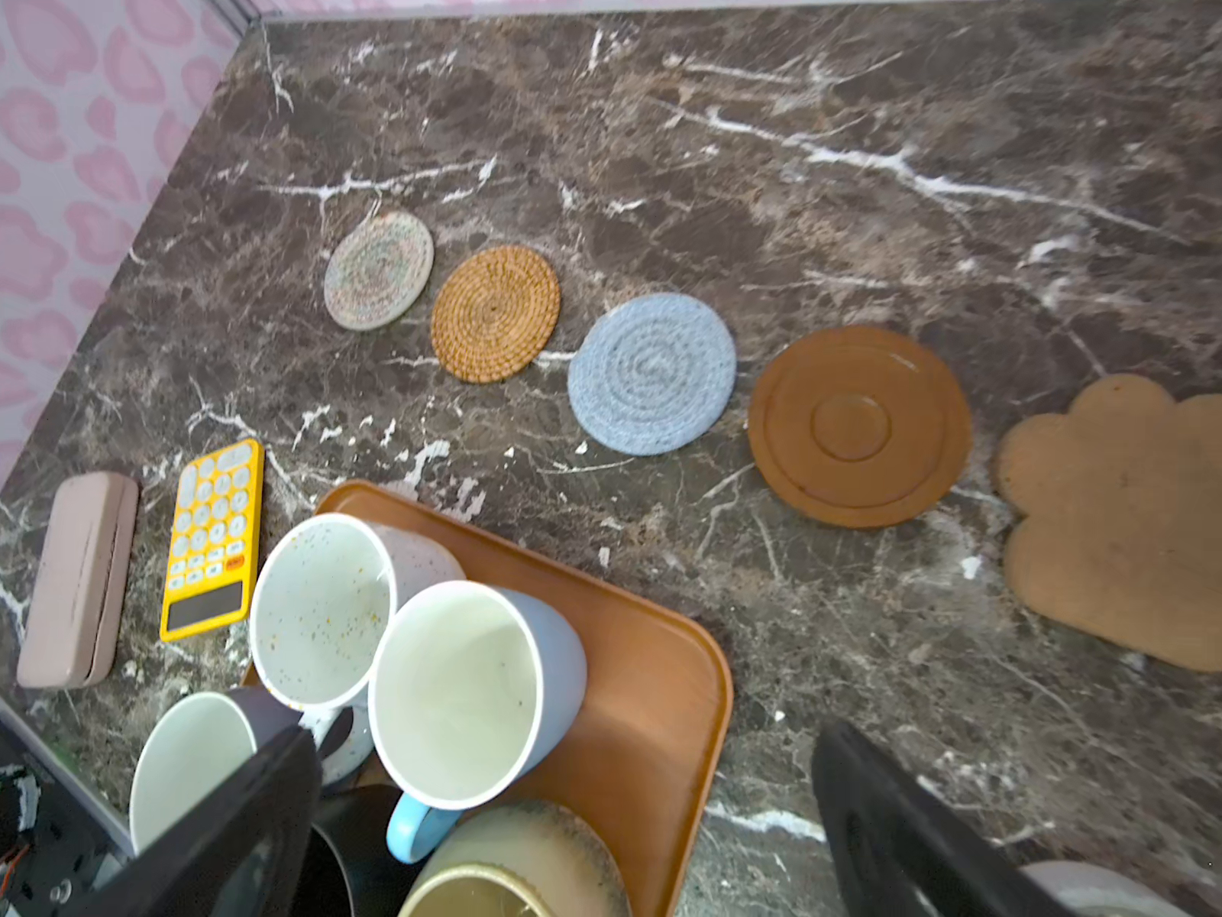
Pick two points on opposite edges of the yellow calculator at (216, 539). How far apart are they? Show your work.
Real span ≈ 13.8 cm
Edges: (206, 630), (227, 446)
Span in the image = √((227 - 206)² + (630 - 446)²) = 185 px
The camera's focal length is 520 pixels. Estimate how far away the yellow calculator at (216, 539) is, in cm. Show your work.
Depth = focal length × real span / span in the image = 520 × 13.8 / 185 = 38.8 cm
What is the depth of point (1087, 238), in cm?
28.0
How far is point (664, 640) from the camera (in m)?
0.29
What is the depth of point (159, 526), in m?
0.45
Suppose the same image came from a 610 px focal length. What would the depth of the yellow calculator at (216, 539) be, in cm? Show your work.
Depth = focal length × real span / span in the image = 610 × 13.8 / 185 = 45.5 cm
